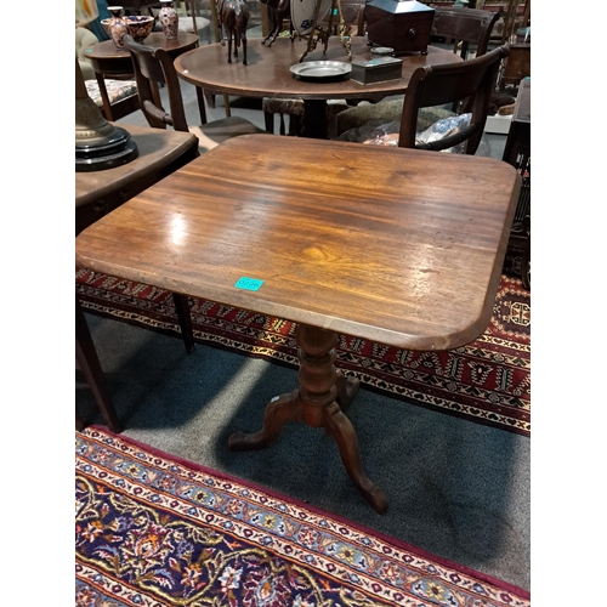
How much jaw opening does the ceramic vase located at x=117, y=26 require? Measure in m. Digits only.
0.11
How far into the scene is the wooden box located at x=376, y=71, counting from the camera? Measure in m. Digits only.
2.76
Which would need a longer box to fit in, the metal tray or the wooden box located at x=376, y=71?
metal tray
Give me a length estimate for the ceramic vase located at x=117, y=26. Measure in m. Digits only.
0.26
